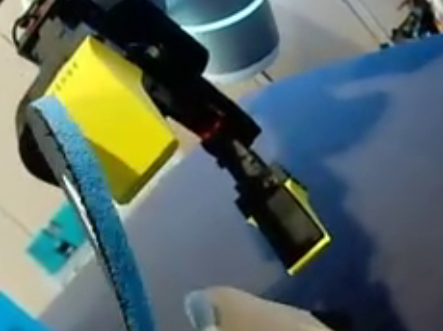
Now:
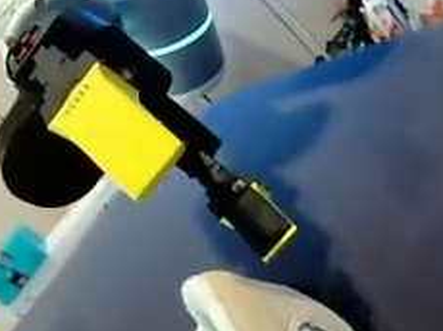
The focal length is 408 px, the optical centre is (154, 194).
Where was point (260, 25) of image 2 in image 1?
[325, 7]
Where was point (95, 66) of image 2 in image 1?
[86, 41]
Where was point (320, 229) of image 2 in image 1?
[364, 235]
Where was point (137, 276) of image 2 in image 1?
[176, 259]
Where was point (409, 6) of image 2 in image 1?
out of view
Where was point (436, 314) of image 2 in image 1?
out of view
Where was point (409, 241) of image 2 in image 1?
out of view
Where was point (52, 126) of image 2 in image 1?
moved
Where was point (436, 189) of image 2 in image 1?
out of view
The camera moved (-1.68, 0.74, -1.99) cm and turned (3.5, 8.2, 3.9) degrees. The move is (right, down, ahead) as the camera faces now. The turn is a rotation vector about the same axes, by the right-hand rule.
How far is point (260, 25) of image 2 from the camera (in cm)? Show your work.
Match in image 1: (325, 7)
Lens distortion: too large to triangulate
Depth ≈ 227.3 cm
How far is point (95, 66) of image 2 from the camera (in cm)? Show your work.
Match in image 1: (86, 41)
Lens distortion: too large to triangulate
Depth ≈ 12.5 cm
